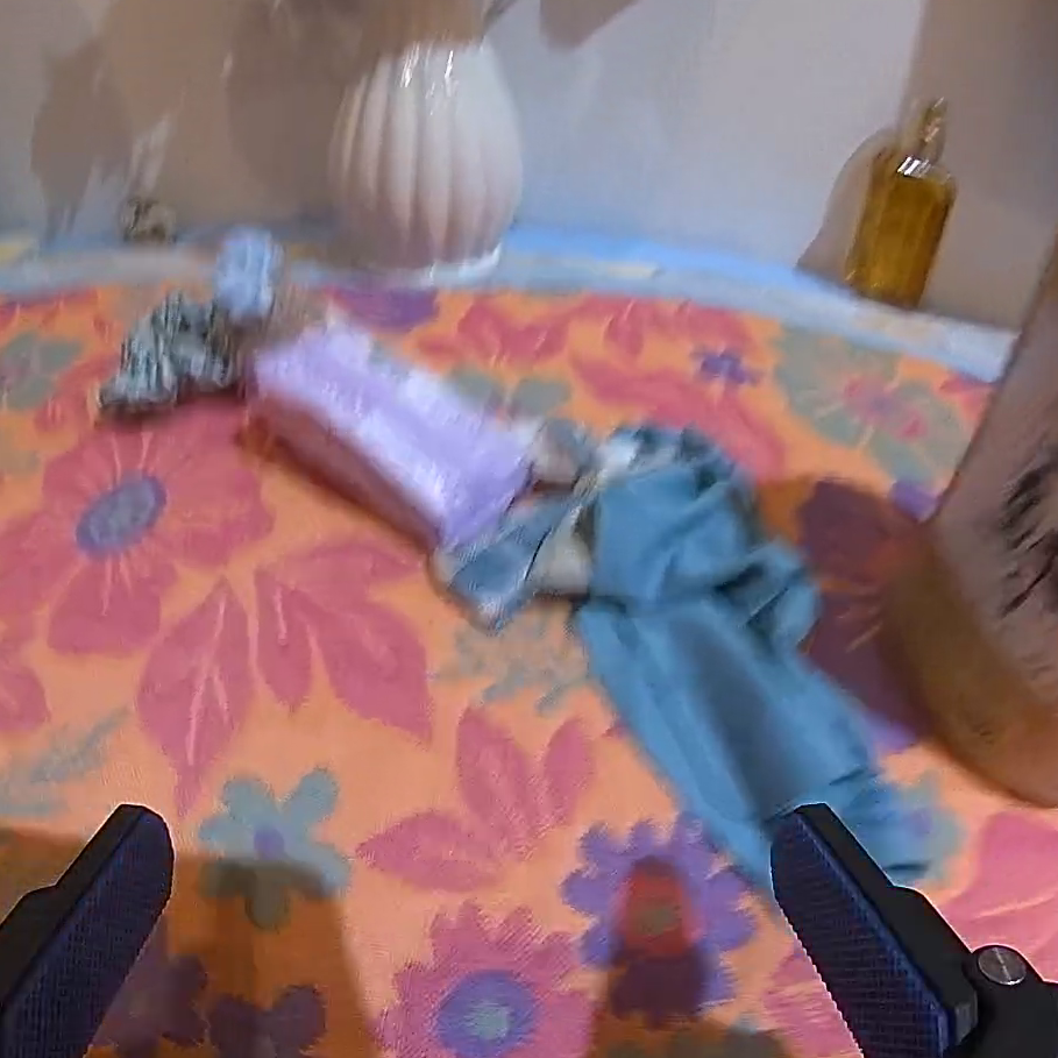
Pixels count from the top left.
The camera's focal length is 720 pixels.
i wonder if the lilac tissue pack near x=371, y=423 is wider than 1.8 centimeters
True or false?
True.
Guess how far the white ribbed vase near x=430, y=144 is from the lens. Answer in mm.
About 256 millimeters.
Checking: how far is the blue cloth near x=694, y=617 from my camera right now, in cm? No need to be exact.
About 17 centimeters.
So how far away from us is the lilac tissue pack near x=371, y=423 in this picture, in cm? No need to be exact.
About 19 centimeters.
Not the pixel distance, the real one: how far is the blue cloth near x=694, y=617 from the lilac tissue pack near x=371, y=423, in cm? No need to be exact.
About 10 centimeters.
